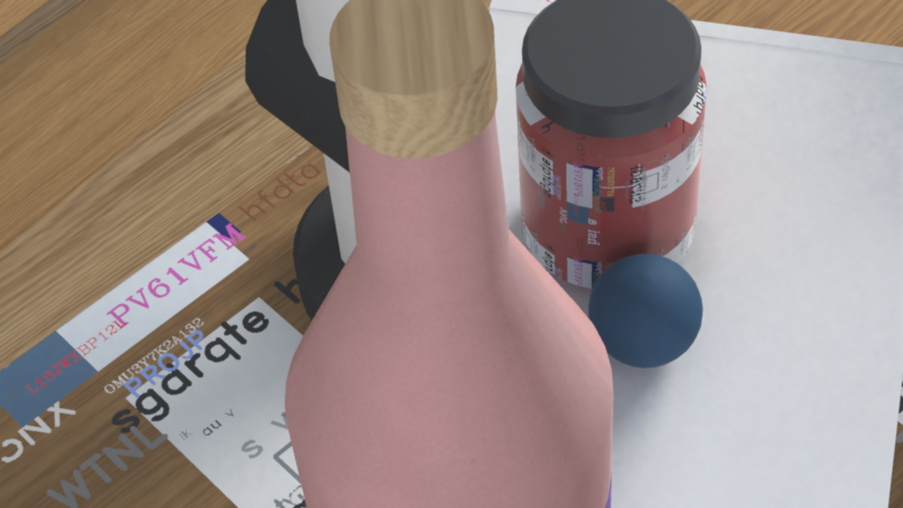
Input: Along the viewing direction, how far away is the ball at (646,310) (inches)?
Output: 24.2
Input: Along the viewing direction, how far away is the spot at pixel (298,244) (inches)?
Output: 40.1
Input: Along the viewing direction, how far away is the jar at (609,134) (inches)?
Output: 23.4
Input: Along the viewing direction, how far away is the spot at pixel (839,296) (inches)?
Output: 25.9
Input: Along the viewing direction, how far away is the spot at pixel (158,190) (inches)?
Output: 82.3
